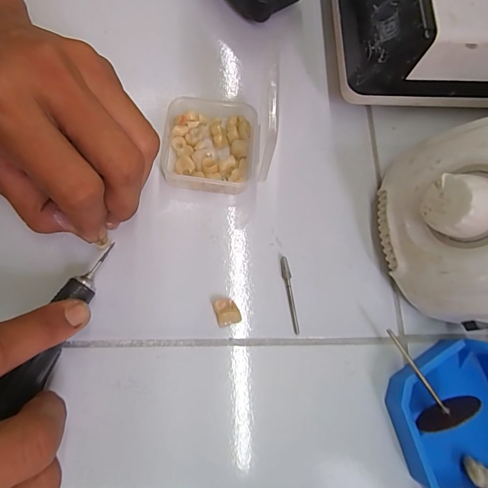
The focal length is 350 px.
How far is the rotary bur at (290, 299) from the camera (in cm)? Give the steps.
Edge pixels: (282, 255), (298, 335)
Real size ≈ 4.7 cm
Size in pixels = √((298 − 282)² + (335 − 255)²) = 82 px
Depth = focal length × real size ÷ size in pixels = 350 × 4.7 ÷ 82 = 20.1 cm
